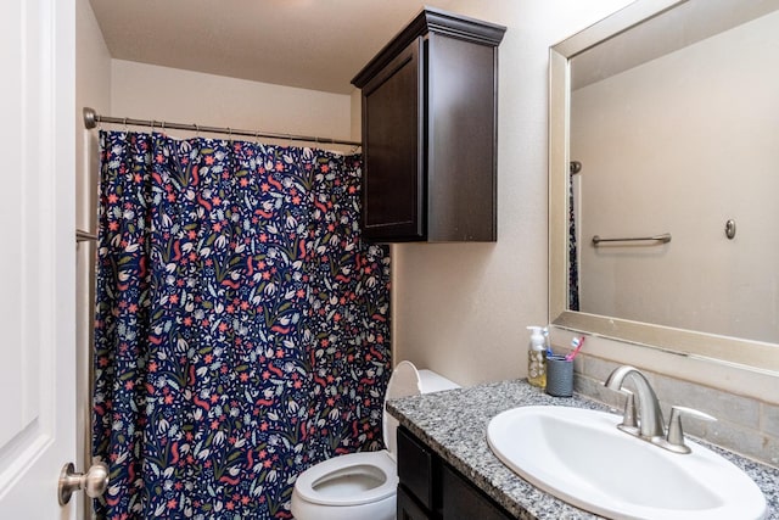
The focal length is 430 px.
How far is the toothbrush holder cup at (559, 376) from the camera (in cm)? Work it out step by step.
Edge pixels: (560, 355), (560, 397)
Actual size parallel to the image plane ≈ 11.7 cm
Apparent size = 397 - 355 = 42 px
Depth = focal length × actual size / apparent size = 430 × 11.7 / 42 = 119.8 cm
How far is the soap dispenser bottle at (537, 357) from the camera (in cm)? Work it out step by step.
Edge pixels: (537, 326), (537, 387)
Actual size parallel to the image plane ≈ 18.6 cm
Apparent size = 387 - 326 = 61 px
Depth = focal length × actual size / apparent size = 430 × 18.6 / 61 = 131.1 cm
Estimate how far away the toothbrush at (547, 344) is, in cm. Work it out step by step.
Edge pixels: (544, 326), (550, 356)
Actual size parallel to the image plane ≈ 9.2 cm
Apparent size = √((550 - 544)² + (356 - 326)²) = 31 px
Depth = focal length × actual size / apparent size = 430 × 9.2 / 31 = 127.6 cm
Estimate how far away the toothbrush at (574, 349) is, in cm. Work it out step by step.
Edge pixels: (581, 336), (570, 361)
Actual size parallel to the image plane ≈ 7.7 cm
Apparent size = √((581 - 570)² + (361 - 336)²) = 27 px
Depth = focal length × actual size / apparent size = 430 × 7.7 / 27 = 122.6 cm
